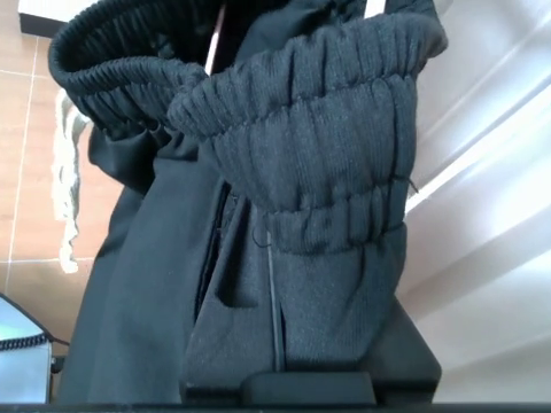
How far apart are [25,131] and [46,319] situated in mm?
725

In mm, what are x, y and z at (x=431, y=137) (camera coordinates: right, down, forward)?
(322, -144, 780)

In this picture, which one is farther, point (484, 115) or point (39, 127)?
point (39, 127)

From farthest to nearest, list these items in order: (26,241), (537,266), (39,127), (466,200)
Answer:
(39,127)
(26,241)
(466,200)
(537,266)

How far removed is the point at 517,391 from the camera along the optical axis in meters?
0.602

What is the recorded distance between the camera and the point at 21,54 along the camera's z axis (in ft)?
4.895

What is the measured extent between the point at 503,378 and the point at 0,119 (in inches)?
65.25

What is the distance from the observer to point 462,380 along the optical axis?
2.379 feet

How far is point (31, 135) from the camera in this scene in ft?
4.325

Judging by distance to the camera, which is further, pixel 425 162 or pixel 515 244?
pixel 425 162

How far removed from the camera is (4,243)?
3.555 ft

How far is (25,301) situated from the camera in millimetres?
1031

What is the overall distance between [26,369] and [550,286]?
0.967m

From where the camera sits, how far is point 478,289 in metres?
0.634

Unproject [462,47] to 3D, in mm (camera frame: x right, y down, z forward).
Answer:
(342, -292, 689)

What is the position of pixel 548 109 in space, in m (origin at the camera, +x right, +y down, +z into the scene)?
(0.397, -0.142, 0.552)

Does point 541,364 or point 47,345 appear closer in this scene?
point 541,364

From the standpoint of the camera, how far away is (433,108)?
782 millimetres

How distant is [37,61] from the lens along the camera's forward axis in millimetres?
1514

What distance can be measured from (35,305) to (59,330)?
0.104 metres

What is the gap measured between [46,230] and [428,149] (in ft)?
3.774

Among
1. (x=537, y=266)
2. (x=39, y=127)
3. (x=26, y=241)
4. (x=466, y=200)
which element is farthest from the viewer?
(x=39, y=127)

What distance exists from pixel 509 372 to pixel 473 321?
0.092 metres
